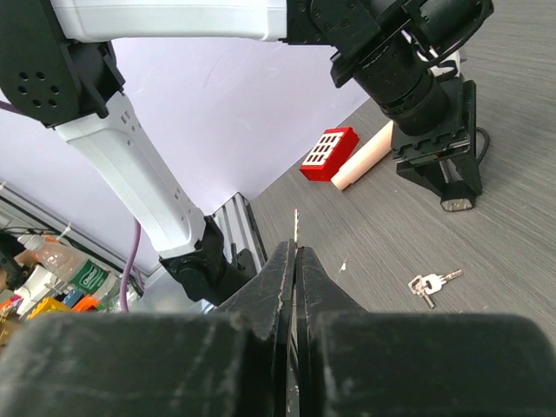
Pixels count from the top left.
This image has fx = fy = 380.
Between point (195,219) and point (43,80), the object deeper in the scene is point (195,219).
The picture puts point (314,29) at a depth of 294 millimetres.
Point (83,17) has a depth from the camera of 301 millimetres.
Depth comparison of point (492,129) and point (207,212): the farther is point (207,212).
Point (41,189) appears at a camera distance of 739 millimetres.
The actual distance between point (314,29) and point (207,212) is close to 604 millimetres.
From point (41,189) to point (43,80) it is 497 millimetres.
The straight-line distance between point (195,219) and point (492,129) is 391 millimetres.
